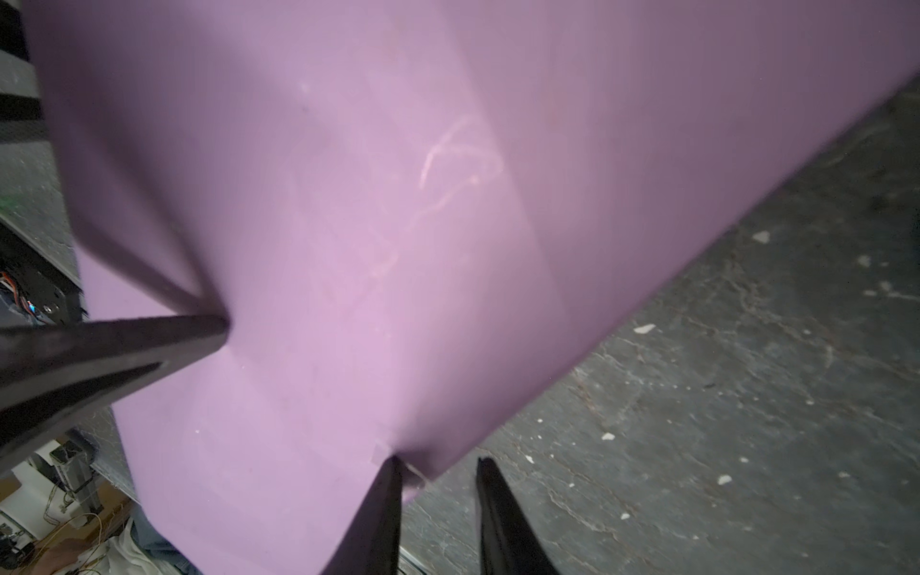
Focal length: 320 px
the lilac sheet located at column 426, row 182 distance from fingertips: 82 mm
